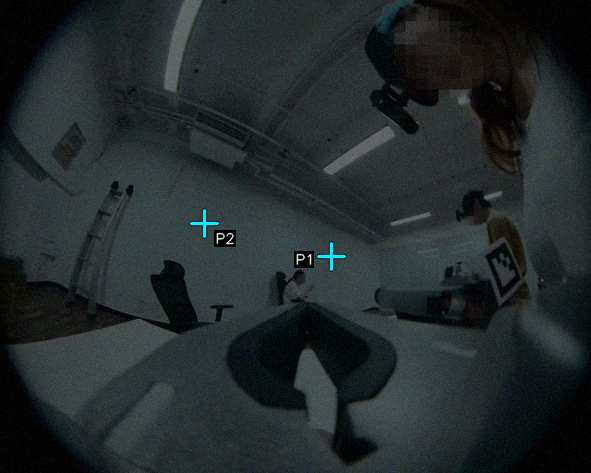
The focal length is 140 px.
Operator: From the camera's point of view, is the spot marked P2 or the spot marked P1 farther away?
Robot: Of the two, the spot marked P1 and the spot marked P2, the farther is the spot marked P1.
